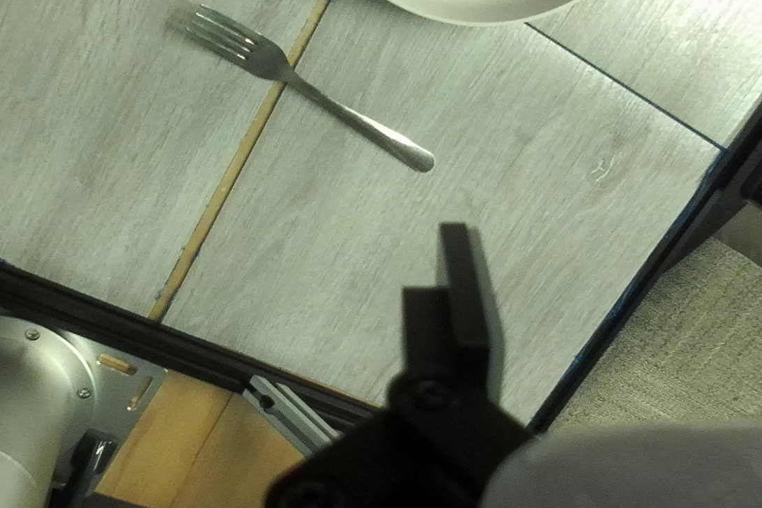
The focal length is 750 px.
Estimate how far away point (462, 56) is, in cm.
48.6
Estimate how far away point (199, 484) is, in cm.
57.9
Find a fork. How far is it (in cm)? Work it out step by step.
Position in the image: (240, 45)
Endpoints: (192, 17), (434, 159)
Span in the image = √((434 − 192)² + (159 − 17)²) = 281 px
Real span ≈ 17.8 cm
Distance = focal length × real span / span in the image = 750 × 17.8 / 281 = 47.5 cm
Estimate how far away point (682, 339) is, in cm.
158.0
